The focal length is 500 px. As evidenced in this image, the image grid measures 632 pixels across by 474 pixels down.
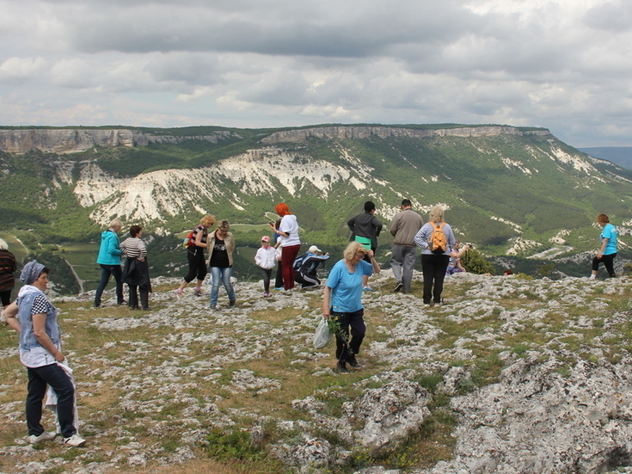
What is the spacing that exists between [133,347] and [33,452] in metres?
6.53

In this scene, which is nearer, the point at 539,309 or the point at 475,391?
the point at 475,391

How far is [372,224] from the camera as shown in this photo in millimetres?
18172

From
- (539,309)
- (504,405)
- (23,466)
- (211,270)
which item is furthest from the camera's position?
(211,270)

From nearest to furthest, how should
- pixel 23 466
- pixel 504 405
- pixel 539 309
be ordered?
pixel 23 466
pixel 504 405
pixel 539 309

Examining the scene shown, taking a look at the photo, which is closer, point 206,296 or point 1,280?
point 1,280

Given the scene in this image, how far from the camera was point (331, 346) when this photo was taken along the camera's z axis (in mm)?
15084

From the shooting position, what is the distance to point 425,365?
12.8 metres

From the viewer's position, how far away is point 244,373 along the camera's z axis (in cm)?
1331

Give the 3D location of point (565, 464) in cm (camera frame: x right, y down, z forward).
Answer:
(481, 440, 931)

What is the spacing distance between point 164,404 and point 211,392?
1009mm

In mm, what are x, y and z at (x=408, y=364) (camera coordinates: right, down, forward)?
(2448, 3341, 13055)

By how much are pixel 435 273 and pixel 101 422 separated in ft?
35.6

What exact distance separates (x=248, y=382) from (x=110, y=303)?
12461 mm

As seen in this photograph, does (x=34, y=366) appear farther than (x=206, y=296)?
No

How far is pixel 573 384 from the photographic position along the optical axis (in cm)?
1104

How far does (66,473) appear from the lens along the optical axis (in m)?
9.02

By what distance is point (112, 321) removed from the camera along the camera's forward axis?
19.5 meters

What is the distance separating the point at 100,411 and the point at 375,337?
742 centimetres

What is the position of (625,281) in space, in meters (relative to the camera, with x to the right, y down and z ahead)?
(12.33, 1.87, 18.54)

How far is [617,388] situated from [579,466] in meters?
2.60

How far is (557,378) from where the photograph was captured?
1121 centimetres

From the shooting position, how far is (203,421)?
10.8 m
